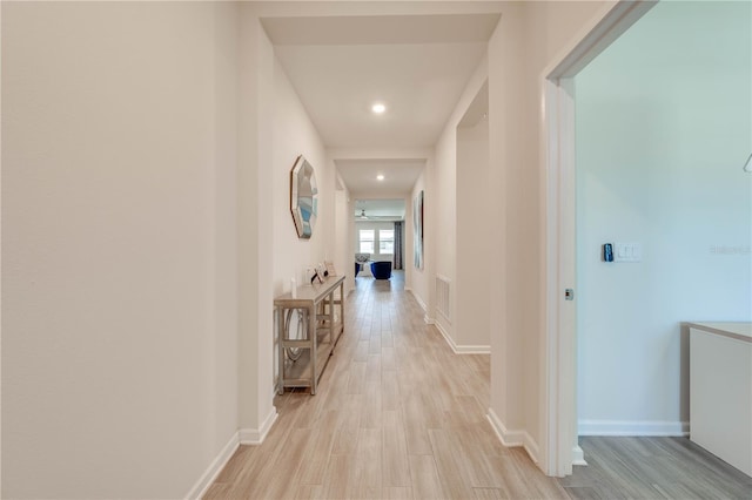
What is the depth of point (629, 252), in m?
1.82
